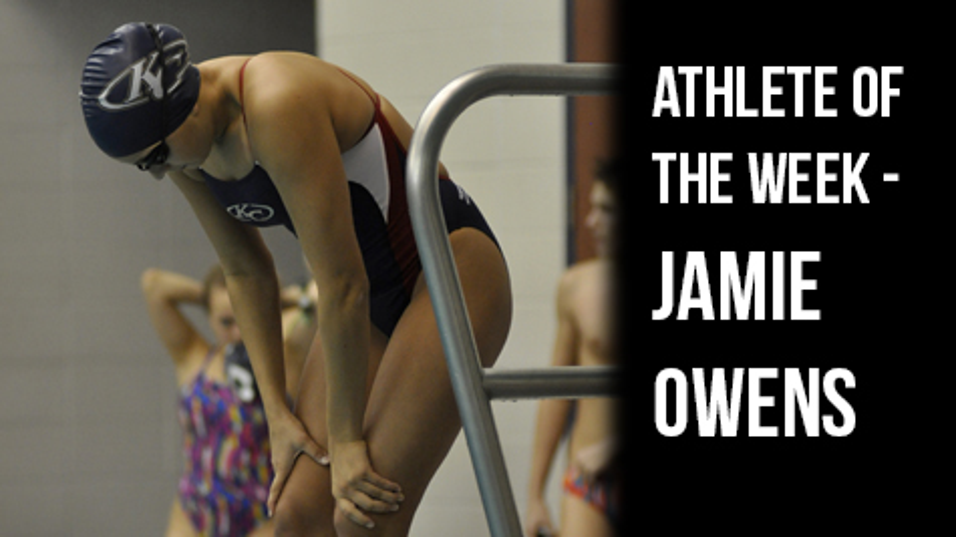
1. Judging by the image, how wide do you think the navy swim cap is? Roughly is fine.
0.2 meters
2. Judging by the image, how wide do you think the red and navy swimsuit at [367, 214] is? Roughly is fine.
0.3 meters
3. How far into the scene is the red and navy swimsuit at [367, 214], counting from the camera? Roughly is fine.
2.3 meters
